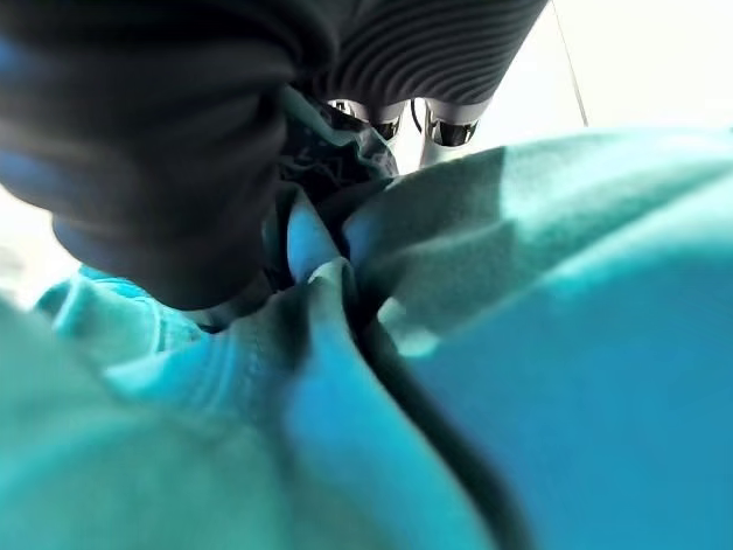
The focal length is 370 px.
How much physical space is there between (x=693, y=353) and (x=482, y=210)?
50 millimetres

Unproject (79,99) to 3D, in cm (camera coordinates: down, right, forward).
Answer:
(-2.5, -4.2, 5.3)

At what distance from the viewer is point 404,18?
0.07 metres

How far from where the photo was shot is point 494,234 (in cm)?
7.4

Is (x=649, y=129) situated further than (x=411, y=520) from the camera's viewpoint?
Yes

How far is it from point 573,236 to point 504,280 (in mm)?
14

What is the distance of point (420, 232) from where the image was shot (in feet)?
0.31

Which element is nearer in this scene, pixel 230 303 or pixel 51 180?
pixel 51 180

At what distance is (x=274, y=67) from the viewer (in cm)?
5.0

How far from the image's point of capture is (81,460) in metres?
0.06

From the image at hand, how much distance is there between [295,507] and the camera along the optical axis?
2.32 inches

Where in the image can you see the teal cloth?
(555, 300)

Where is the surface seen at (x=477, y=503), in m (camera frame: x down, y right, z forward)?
(0.044, 0.022, 0.070)

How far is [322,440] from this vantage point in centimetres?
5.9

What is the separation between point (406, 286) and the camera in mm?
74

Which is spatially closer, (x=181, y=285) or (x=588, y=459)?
(x=588, y=459)

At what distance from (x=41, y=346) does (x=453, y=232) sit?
0.11 m

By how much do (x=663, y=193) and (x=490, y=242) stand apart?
0.04 metres
